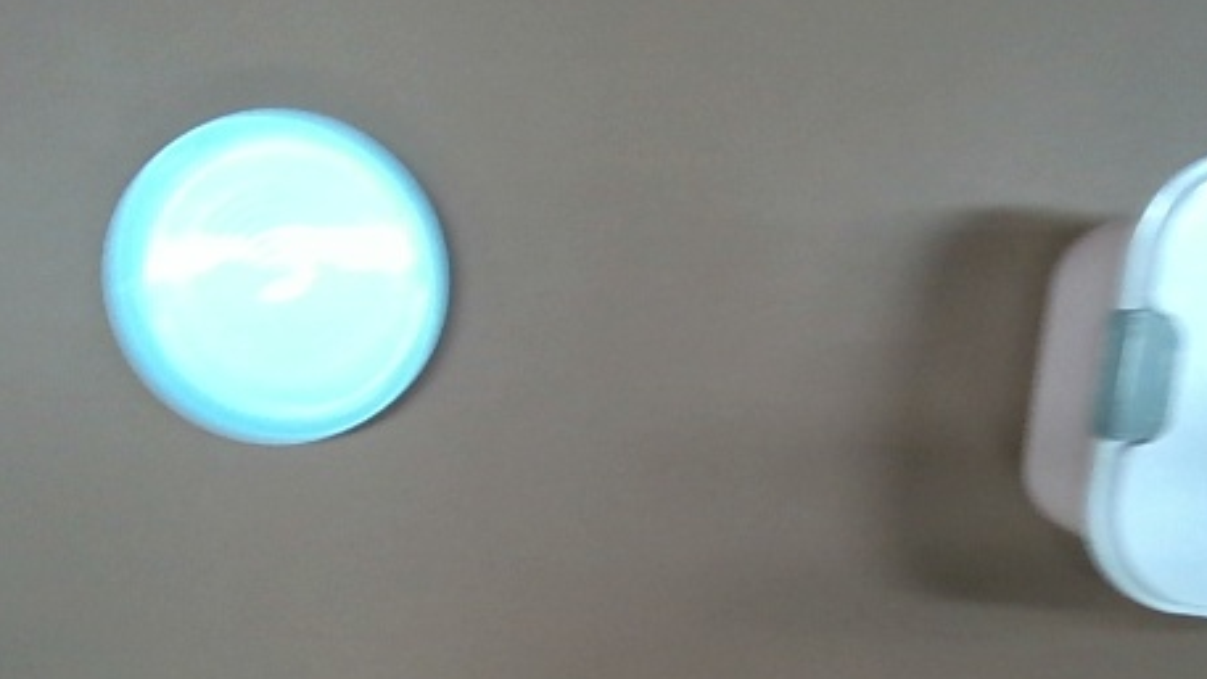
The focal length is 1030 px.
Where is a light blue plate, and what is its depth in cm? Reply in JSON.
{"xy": [275, 257], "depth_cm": 58.9}
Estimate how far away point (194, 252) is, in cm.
58.3
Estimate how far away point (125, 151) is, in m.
0.58
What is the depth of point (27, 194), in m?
0.58
